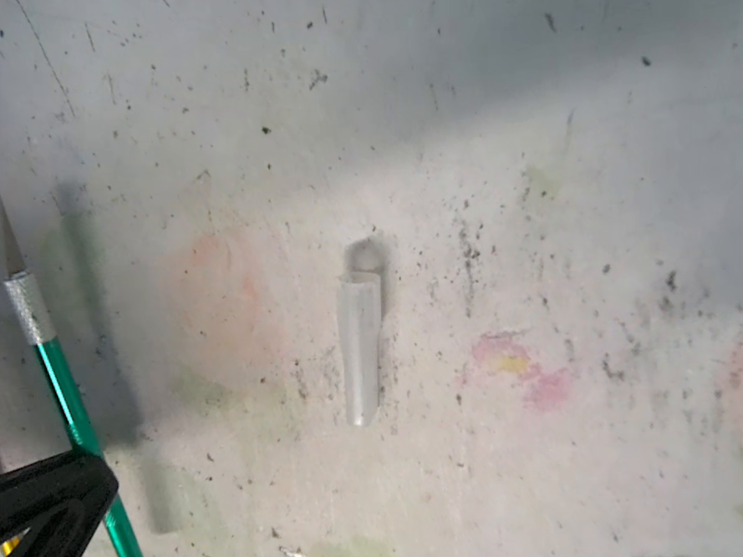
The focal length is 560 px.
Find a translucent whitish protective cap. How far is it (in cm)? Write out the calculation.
Pixel: (363, 283)
Endpoints: (360, 271), (360, 425)
Size in the image = 425 - 271 = 154 px
Actual size ≈ 4.6 cm
Depth = focal length * actual size / size in the image = 560 * 4.6 / 154 = 16.7 cm
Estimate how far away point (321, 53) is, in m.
0.15
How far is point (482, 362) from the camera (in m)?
0.16
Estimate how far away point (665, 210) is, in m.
0.13
